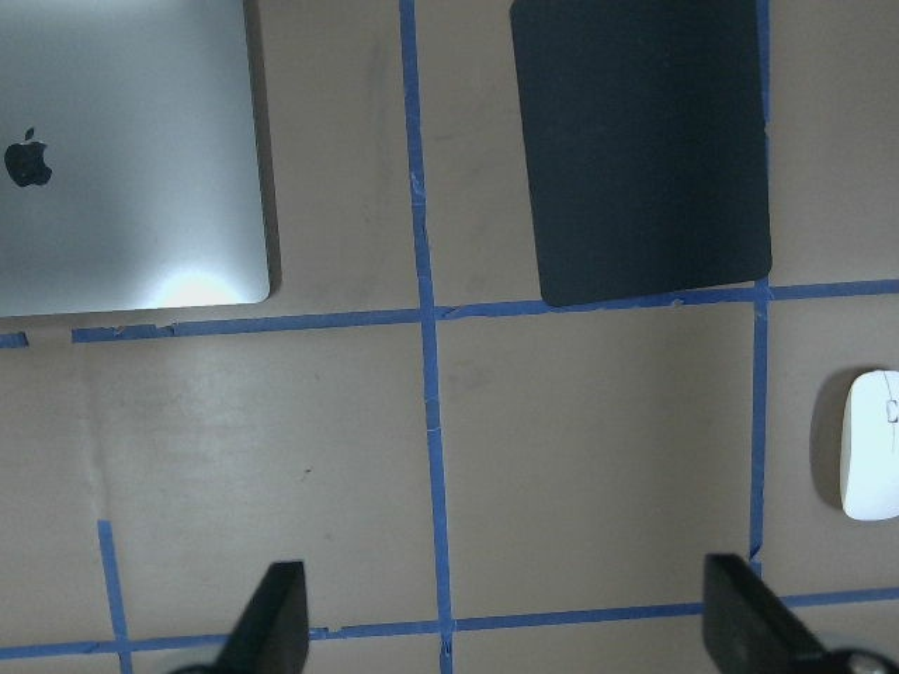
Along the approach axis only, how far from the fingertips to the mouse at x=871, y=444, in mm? 305 millimetres
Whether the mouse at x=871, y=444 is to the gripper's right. yes
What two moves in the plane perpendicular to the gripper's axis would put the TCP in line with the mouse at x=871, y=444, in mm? right by 288 millimetres, down by 53 millimetres
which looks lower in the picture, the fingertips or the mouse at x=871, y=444 the fingertips
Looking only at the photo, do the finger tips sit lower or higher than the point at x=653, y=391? lower
